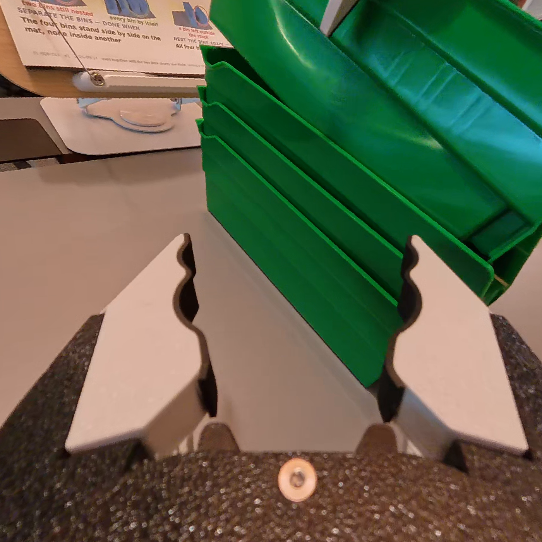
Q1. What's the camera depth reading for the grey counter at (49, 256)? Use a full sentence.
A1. From where the picture was taken, the grey counter at (49, 256) is about 29.2 centimetres away.

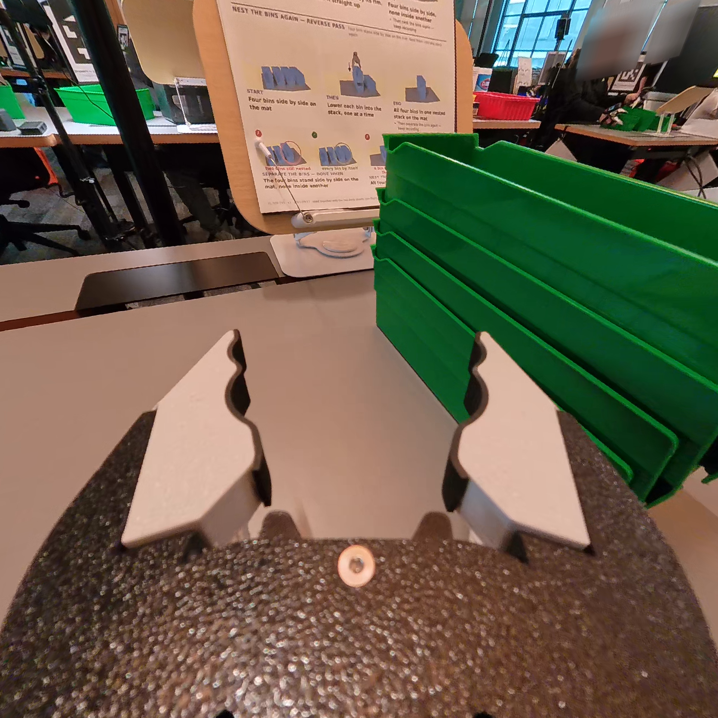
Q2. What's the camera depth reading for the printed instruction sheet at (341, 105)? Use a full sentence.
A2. From where the picture was taken, the printed instruction sheet at (341, 105) is about 35.6 centimetres away.

